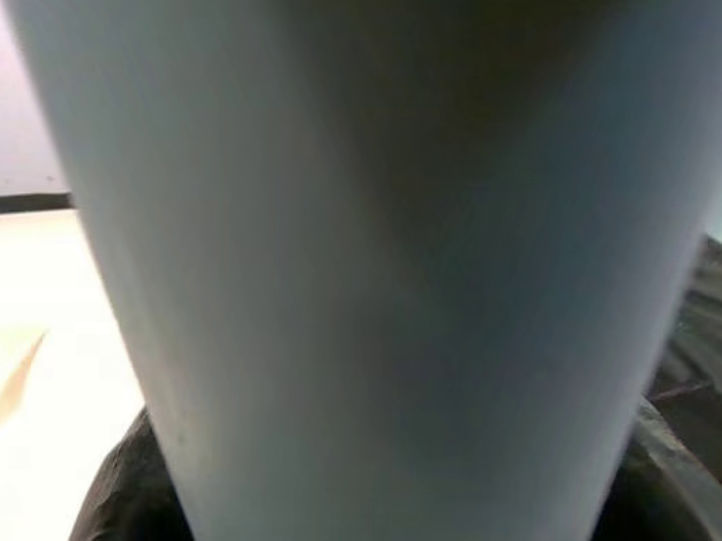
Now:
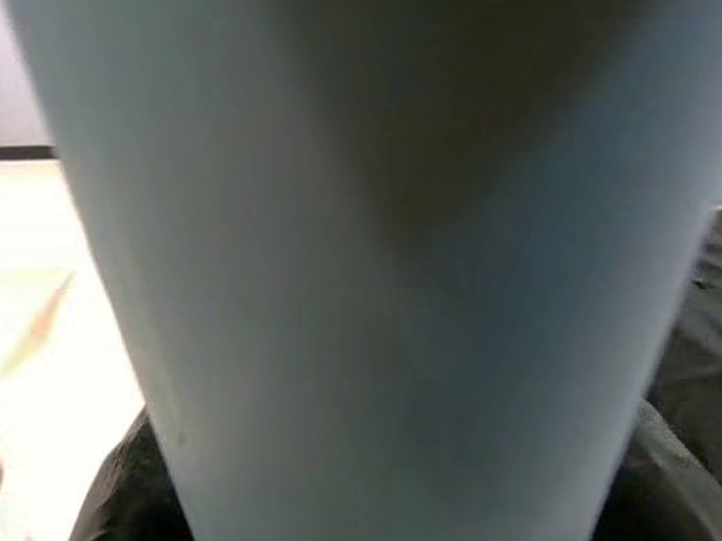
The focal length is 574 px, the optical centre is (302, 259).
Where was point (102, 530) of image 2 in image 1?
on the gripper
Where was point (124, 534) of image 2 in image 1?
on the gripper
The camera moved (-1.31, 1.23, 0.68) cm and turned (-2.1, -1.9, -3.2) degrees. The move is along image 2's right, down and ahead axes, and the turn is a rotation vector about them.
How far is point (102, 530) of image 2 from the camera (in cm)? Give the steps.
Same point in image 1: it moves with the camera, so can't triangulate
Estimated depth ≈ 6.0 cm
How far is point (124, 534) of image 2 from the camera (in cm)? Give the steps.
Same point in image 1: it moves with the camera, so can't triangulate
Estimated depth ≈ 6.0 cm
